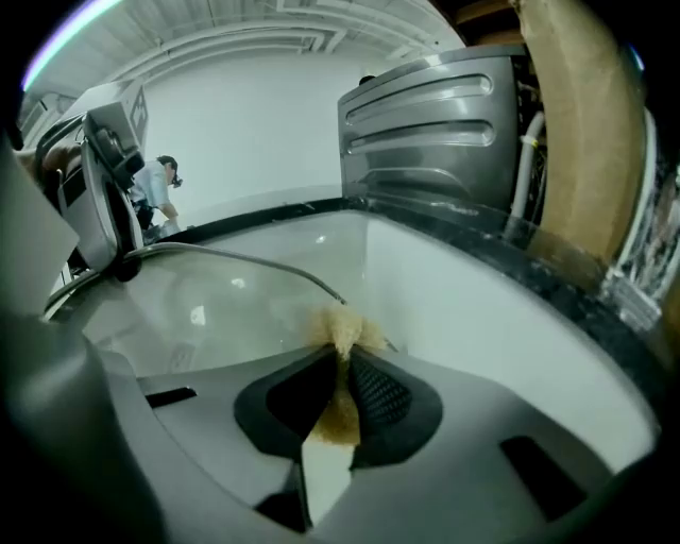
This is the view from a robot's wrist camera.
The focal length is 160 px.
dist the sink wall located at (479, 318) to point (373, 129)? A rough figure will do.
Answer:
0.48 metres
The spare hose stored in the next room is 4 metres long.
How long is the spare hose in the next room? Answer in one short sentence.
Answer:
The spare hose is 4 metres long.
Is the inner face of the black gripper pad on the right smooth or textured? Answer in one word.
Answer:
Textured
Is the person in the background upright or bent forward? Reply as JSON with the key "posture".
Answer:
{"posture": "bent forward"}
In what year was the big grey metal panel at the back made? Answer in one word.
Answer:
Unknown
